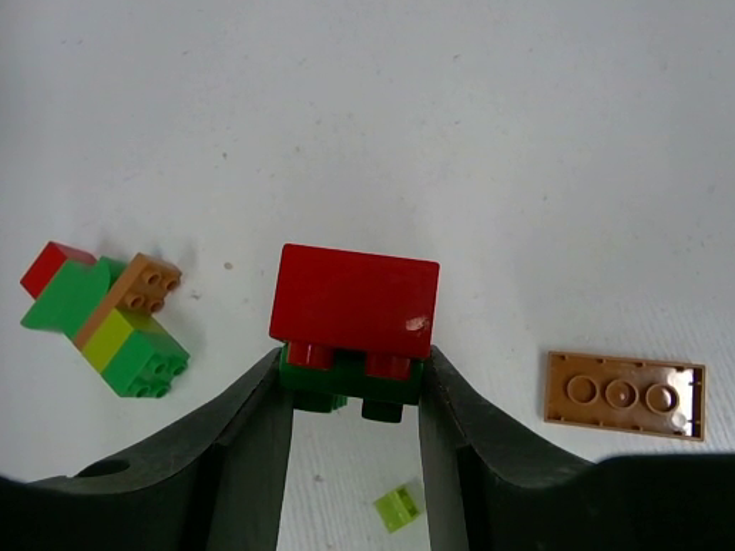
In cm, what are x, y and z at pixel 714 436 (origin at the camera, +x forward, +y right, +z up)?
(23.5, 14.9, -6.9)

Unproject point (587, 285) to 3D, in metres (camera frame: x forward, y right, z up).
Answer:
(0.265, 0.104, -0.005)

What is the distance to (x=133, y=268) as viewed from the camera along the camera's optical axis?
0.311 m

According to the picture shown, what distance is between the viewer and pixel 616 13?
289mm

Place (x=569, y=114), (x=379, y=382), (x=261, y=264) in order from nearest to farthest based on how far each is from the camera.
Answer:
1. (x=379, y=382)
2. (x=569, y=114)
3. (x=261, y=264)

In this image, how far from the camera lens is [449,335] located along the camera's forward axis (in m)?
0.280

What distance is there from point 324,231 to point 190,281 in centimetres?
8.8

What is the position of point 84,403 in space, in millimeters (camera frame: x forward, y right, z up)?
(340, -171, -78)

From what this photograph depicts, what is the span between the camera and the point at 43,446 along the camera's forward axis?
0.342m

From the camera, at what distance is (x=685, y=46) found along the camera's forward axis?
27.4 cm

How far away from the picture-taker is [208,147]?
0.351 m

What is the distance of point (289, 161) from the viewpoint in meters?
0.331

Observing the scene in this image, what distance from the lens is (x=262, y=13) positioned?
36.1 cm

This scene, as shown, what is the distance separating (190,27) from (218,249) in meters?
0.160

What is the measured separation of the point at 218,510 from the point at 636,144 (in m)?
0.265

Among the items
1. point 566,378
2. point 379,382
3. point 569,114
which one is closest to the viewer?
point 379,382

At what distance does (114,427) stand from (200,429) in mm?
274

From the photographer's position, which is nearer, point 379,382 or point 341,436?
point 379,382

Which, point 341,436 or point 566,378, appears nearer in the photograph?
point 566,378

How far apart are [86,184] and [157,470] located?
0.354 meters

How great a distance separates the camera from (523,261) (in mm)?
277

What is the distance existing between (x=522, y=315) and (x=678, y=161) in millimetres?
104
